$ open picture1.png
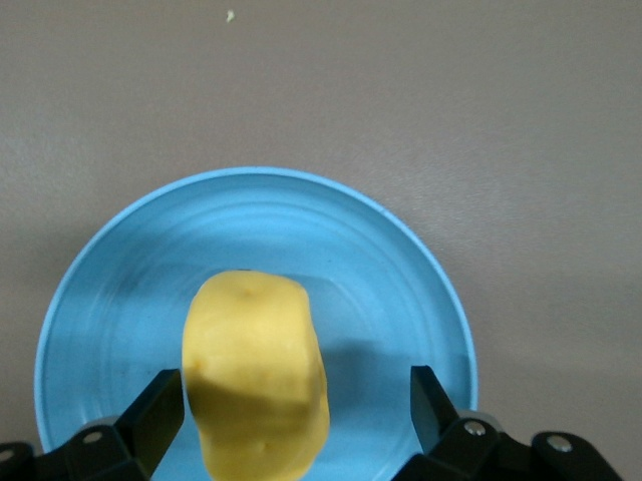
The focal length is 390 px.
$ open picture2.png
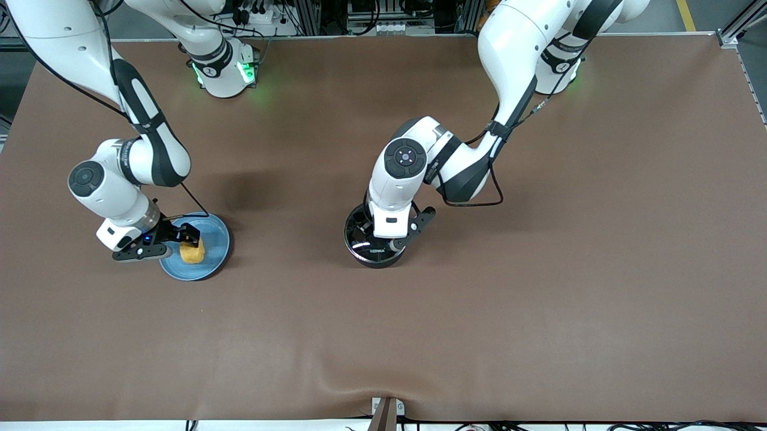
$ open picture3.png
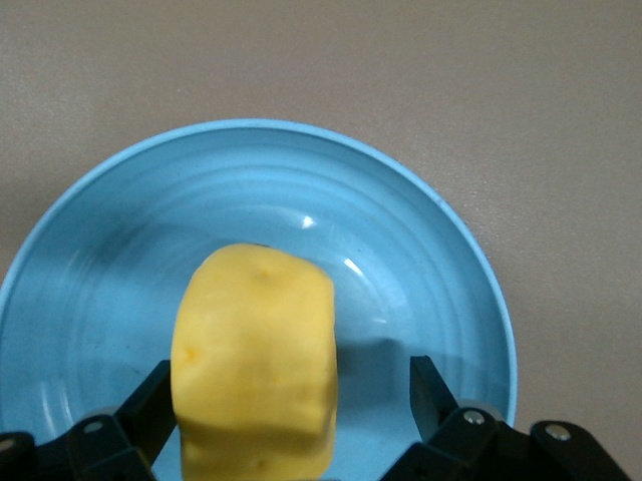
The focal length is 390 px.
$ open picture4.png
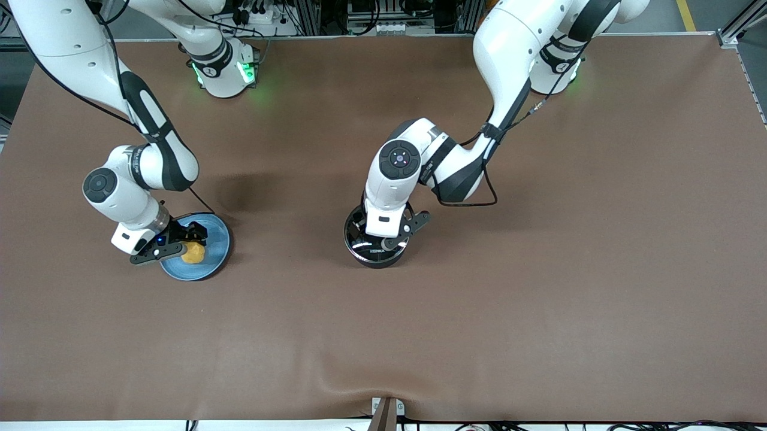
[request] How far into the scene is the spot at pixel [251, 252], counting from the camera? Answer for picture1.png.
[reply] 19.0 cm
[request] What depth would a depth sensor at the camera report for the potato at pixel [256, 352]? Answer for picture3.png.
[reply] 11.6 cm
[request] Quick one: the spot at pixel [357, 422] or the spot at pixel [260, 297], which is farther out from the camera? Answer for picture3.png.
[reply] the spot at pixel [357, 422]
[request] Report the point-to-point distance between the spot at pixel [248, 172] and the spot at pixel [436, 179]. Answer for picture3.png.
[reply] 7.8 cm
